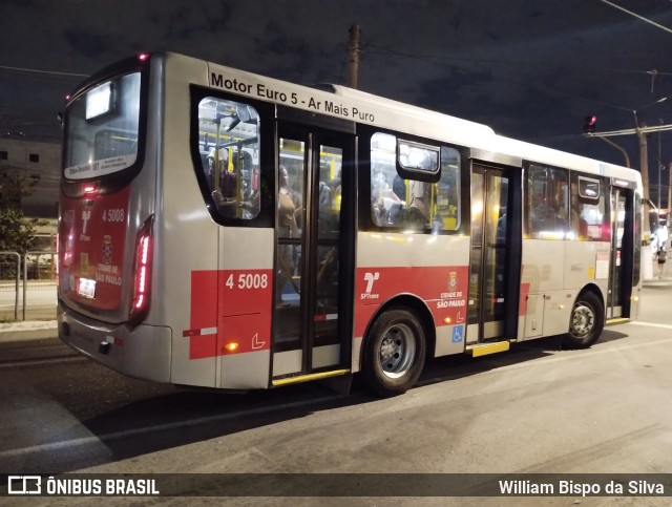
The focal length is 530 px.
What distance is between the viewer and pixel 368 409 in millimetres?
5484

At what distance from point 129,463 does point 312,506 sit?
1.52 m

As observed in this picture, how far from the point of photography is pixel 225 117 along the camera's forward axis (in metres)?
4.56

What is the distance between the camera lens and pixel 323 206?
209 inches

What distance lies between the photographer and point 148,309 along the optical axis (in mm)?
4117

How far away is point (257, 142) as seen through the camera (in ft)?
15.5

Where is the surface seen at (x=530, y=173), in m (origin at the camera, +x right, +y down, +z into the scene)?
(2.75, -1.13, 7.53)

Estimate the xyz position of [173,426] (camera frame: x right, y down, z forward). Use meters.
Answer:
(-1.48, 1.58, 4.85)

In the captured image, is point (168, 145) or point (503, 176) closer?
point (168, 145)

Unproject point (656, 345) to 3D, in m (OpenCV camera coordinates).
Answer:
(5.68, 1.63, 9.43)

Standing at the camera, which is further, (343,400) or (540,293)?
(540,293)

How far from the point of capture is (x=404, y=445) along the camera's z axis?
456cm

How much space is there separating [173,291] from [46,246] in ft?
50.8

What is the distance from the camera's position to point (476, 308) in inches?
274

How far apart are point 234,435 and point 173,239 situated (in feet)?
6.02

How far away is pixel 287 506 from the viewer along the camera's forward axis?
348 cm

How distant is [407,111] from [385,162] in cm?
78

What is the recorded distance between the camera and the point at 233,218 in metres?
4.51

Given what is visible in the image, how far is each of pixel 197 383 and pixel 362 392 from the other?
2.34 metres

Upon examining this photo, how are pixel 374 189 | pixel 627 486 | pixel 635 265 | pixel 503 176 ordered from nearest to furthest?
pixel 627 486 → pixel 374 189 → pixel 503 176 → pixel 635 265

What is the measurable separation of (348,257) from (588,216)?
5203mm

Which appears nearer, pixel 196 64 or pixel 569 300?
pixel 196 64

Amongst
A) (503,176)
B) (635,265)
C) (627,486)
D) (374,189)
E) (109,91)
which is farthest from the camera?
(635,265)
